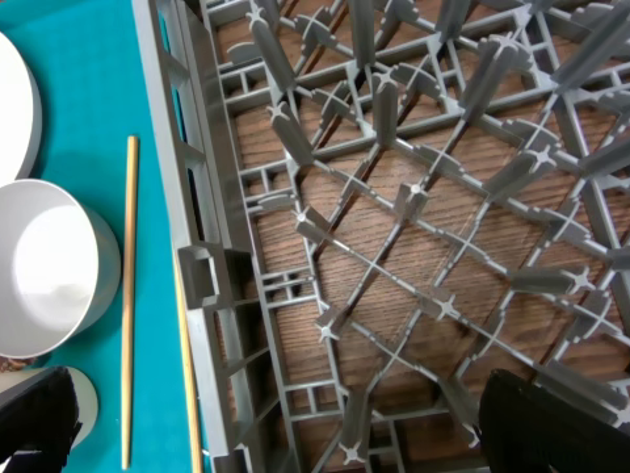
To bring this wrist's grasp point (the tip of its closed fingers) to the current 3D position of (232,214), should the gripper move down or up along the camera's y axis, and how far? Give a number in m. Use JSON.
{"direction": "up", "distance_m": 0.048}

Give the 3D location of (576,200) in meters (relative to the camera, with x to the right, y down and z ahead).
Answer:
(0.147, -0.020, 0.252)

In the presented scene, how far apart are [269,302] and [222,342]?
0.180ft

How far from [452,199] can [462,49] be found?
9.7 centimetres

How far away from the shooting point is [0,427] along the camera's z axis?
0.066 metres

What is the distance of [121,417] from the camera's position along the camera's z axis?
0.297m

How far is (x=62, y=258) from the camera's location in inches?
12.21

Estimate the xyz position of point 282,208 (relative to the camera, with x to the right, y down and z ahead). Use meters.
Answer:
(-0.023, -0.020, 0.297)

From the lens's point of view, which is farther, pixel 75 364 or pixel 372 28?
pixel 75 364

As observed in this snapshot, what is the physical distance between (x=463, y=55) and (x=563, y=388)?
20.3 cm

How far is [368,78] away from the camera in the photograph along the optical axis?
0.285 metres

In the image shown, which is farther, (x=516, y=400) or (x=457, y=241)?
(x=457, y=241)

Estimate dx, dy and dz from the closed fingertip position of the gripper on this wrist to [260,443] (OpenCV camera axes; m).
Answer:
(-0.021, 0.080, 0.140)

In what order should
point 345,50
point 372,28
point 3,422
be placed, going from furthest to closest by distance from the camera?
point 345,50 → point 372,28 → point 3,422

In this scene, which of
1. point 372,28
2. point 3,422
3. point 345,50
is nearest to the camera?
point 3,422

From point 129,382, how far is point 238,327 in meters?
0.122

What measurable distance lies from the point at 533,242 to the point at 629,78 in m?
0.110

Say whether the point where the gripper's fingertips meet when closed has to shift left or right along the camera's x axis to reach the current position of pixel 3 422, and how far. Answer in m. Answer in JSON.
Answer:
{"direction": "left", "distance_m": 0.043}

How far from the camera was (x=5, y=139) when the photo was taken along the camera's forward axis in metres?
0.329

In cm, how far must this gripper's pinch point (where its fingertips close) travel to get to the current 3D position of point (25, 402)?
4.9

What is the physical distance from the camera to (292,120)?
0.213m

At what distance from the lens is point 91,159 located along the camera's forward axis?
1.053 ft

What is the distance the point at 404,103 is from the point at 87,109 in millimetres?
245

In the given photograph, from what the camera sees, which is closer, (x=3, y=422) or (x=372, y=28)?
(x=3, y=422)

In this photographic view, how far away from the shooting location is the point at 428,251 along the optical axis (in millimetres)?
282

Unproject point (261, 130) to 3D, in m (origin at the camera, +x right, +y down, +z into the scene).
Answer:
(-0.039, -0.077, 0.306)

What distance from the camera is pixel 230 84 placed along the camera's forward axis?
0.989ft
